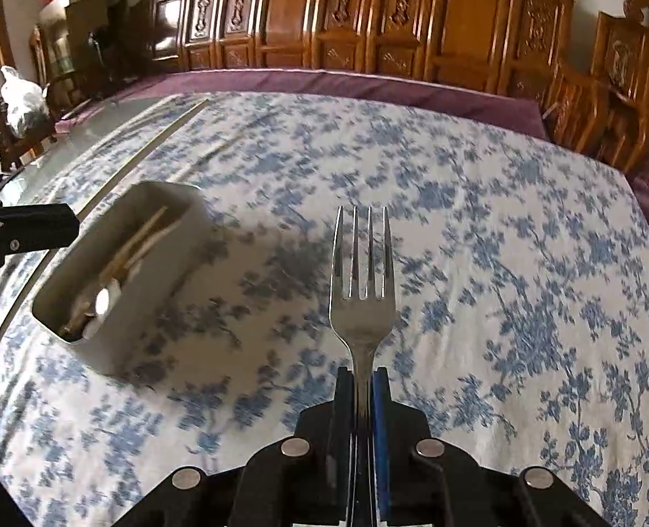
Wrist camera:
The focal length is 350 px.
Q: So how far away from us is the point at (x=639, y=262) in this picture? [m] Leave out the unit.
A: 0.316
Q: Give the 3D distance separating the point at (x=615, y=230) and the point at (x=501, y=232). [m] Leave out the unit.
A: 0.201
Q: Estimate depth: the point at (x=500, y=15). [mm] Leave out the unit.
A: 844
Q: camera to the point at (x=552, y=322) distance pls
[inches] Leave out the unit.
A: 10.6
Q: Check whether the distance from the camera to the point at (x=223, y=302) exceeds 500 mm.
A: No.
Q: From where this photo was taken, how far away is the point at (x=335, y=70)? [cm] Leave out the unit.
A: 116.6
